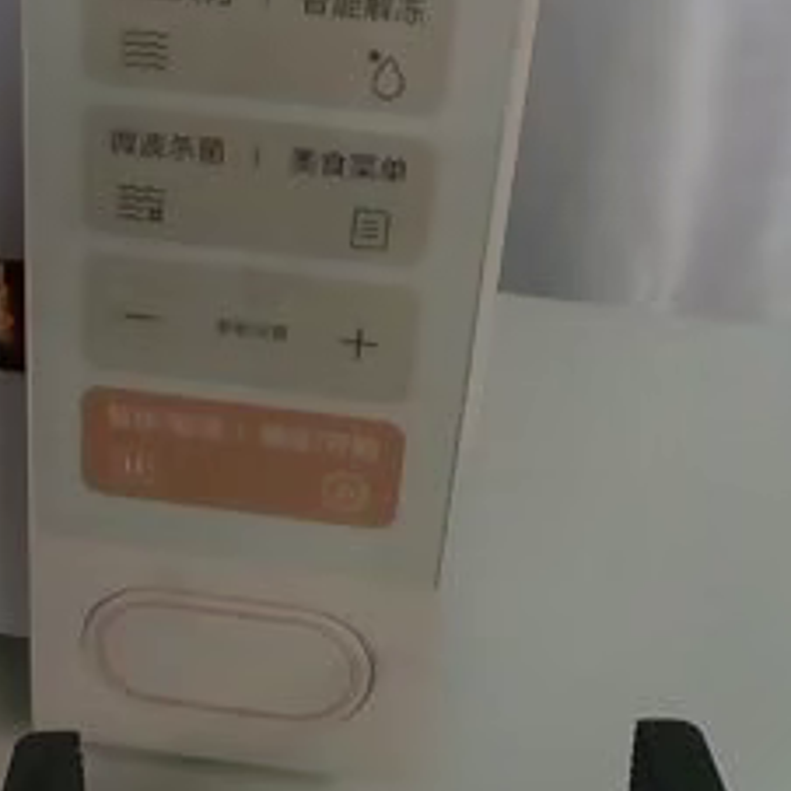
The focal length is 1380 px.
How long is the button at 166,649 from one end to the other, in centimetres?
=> 5.7cm
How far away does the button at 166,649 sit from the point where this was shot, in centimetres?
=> 27.3cm
